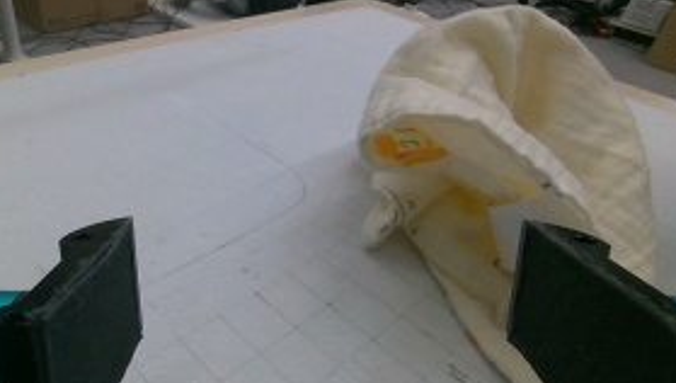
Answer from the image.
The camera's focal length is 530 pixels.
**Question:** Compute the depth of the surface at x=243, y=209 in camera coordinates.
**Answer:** around 26.7 centimeters

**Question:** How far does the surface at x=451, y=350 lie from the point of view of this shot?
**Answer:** around 21.4 centimeters

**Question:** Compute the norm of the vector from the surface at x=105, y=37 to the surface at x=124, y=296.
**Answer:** around 235.0 centimeters

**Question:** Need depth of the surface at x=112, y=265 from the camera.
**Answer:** around 8.4 centimeters

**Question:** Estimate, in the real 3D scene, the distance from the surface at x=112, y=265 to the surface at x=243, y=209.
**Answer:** around 18.4 centimeters

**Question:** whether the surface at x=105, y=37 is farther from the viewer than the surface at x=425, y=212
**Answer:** yes

